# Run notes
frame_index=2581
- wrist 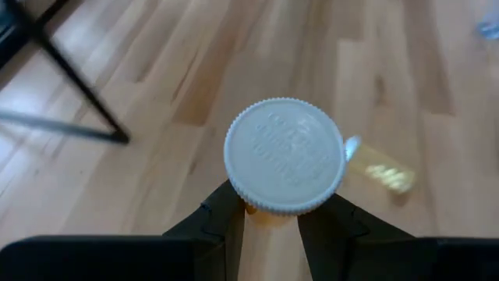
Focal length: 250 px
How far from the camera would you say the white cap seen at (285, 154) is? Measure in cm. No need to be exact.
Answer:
roughly 7 cm
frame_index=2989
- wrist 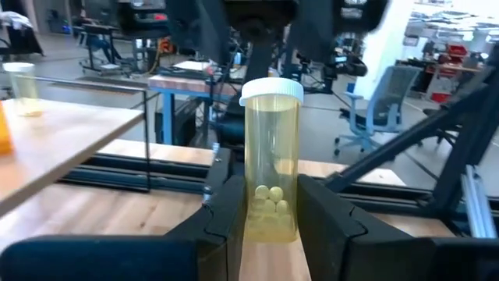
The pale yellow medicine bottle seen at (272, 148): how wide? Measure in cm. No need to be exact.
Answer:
roughly 2 cm
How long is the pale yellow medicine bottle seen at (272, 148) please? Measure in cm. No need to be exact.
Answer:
roughly 7 cm
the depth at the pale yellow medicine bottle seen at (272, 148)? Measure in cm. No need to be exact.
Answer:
roughly 10 cm
